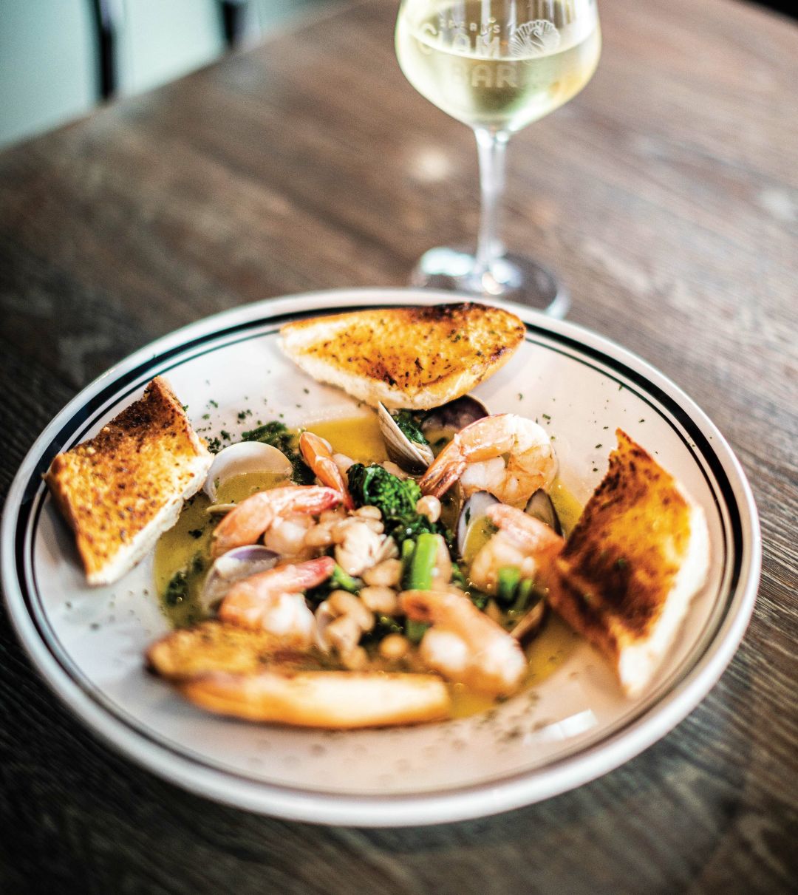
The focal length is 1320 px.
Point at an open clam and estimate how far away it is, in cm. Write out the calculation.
Pixel: (425, 431)
Endpoints: (386, 448), (484, 404)
Size in the image = sqrt((484 - 386)^2 + (448 - 404)^2) = 107 px
Physical size ≈ 4.5 cm
Depth = focal length * physical size / size in the image = 1320 * 4.5 / 107 = 55.5 cm
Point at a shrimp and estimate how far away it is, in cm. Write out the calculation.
Pixel: (490, 462)
Endpoints: (423, 476), (553, 451)
Size in the image = sqrt((553 - 423)^2 + (476 - 451)^2) = 132 px
Physical size ≈ 5.4 cm
Depth = focal length * physical size / size in the image = 1320 * 5.4 / 132 = 54.0 cm
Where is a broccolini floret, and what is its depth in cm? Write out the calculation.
Pixel: (391, 502)
Endpoints: (349, 467), (450, 543)
Size in the image = sqrt((450 - 349)^2 + (543 - 467)^2) = 126 px
Physical size ≈ 4.9 cm
Depth = focal length * physical size / size in the image = 1320 * 4.9 / 126 = 51.3 cm
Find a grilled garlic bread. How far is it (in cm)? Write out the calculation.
Pixel: (289, 683)
Endpoints: (147, 656), (447, 712)
Size in the image = sqrt((447 - 147)^2 + (712 - 656)^2) = 305 px
Physical size ≈ 10.2 cm
Depth = focal length * physical size / size in the image = 1320 * 10.2 / 305 = 44.1 cm
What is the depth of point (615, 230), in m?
0.704
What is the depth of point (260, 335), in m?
0.578
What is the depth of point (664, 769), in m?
0.453
